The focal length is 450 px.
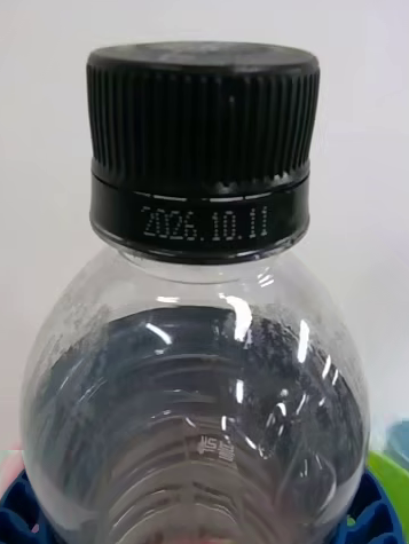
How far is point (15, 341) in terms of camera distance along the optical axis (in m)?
0.43

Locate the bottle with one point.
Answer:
[201,418]

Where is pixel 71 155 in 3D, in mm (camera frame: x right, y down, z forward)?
(-123, -107, 422)

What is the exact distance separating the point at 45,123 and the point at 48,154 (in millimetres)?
26

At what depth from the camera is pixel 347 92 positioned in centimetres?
48.1

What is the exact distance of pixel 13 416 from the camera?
441mm

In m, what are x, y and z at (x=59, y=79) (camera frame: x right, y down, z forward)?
(-0.127, -0.167, 0.402)

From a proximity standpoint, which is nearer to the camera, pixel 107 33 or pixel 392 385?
pixel 107 33

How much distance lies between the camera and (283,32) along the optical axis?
1.457 feet

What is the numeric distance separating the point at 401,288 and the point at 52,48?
45.4 cm

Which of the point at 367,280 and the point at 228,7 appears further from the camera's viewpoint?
the point at 367,280

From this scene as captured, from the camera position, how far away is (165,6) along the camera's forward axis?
412mm

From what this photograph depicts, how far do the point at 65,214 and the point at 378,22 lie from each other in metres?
0.36

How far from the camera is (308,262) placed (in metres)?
0.50

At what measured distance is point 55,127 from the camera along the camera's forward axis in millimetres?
411

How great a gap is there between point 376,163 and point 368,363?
0.802 ft

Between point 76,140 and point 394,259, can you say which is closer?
point 76,140

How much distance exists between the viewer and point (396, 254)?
1.762 ft
